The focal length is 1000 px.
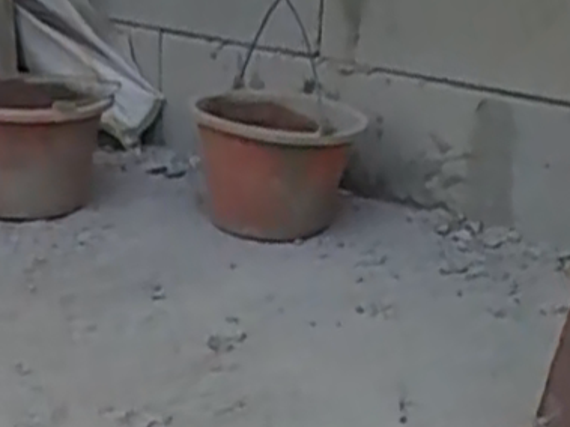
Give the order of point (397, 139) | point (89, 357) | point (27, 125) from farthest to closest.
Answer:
point (397, 139) > point (27, 125) > point (89, 357)

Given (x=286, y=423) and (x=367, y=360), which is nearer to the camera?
(x=286, y=423)

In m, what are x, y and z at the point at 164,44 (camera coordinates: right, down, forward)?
(-0.201, -0.283, 1.702)

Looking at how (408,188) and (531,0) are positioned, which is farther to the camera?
(408,188)

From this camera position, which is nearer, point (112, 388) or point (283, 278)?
point (112, 388)

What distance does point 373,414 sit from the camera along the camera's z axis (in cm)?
94.8

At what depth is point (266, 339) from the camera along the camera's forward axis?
3.586 feet

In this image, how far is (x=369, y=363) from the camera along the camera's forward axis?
105.3 cm

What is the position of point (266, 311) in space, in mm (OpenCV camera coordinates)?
(-21, 113, 1147)

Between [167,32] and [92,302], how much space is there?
647 millimetres

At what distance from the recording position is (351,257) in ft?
4.38

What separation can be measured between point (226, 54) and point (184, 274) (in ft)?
1.79

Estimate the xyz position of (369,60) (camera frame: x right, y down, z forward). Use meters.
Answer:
(0.124, -0.224, 1.479)

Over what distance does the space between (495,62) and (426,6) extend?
126 millimetres

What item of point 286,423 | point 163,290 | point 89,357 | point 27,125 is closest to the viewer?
point 286,423

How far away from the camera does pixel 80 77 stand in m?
1.56

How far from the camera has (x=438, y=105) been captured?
1.43 metres

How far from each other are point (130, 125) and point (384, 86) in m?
0.49

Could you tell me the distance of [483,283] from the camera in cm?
127.4

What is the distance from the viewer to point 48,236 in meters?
1.35

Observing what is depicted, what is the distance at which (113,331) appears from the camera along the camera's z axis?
1088mm

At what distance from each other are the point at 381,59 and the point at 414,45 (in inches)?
2.40

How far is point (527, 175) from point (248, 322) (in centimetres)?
51.3
